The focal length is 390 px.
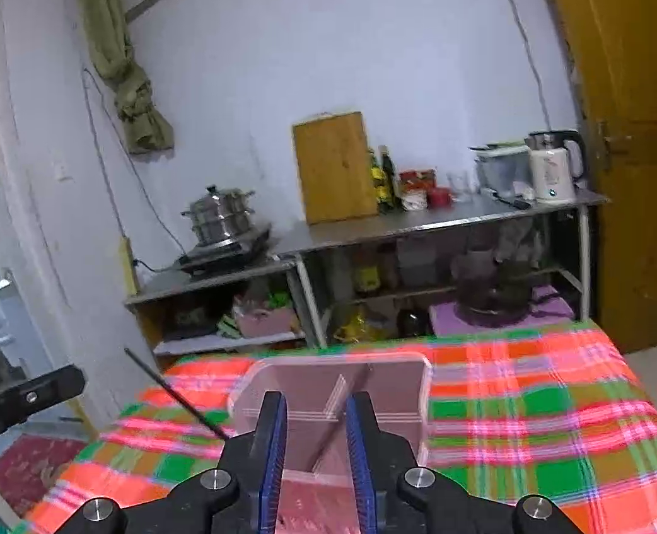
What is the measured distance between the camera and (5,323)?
207.5cm

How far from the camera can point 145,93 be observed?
1561mm

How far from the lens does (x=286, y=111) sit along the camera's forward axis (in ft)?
5.291

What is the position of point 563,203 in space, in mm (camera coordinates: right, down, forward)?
(763, -225, 1089)

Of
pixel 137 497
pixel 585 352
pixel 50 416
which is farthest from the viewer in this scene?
pixel 50 416

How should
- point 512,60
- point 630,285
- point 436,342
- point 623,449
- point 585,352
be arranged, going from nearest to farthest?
point 623,449 < point 585,352 < point 436,342 < point 630,285 < point 512,60

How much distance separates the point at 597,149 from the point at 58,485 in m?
1.692

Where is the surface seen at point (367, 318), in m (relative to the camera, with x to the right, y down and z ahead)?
(0.177, 0.230, 1.730)

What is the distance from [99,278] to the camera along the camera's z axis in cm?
131.3

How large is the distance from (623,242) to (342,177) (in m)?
1.179

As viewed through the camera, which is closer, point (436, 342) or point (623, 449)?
point (623, 449)

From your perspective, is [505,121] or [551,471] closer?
[551,471]

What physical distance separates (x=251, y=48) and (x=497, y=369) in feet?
5.431

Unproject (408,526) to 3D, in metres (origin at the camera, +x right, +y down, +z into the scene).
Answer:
(0.017, 0.052, 0.065)

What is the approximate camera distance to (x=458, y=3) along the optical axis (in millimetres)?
1332

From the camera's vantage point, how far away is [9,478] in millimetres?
1317

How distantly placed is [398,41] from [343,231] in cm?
87.4

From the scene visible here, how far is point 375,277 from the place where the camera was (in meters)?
1.621

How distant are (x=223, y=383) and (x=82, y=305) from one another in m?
0.971

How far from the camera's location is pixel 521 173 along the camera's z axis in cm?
130.6

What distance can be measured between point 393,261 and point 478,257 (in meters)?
0.357

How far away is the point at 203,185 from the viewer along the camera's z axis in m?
1.767

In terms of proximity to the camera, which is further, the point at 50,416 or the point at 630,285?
the point at 50,416
